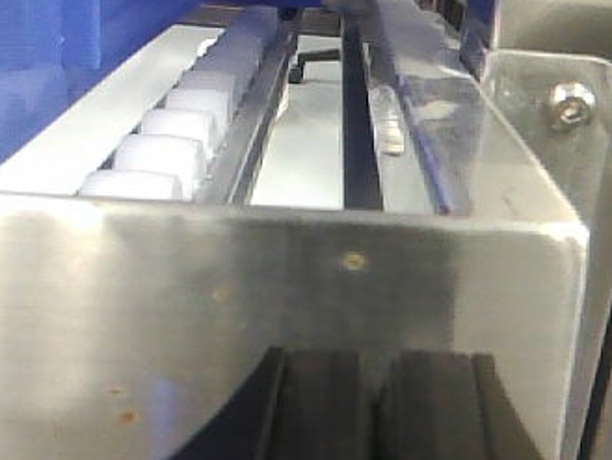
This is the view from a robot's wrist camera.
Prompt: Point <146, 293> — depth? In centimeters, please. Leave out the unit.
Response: 11.2

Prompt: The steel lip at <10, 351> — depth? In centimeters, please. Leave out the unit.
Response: 12.6

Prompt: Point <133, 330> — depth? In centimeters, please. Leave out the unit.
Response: 11.5

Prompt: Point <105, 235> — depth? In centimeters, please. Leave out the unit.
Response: 11.4

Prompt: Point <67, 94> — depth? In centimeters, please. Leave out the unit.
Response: 25.9

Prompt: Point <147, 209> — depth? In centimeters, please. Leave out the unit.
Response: 12.0

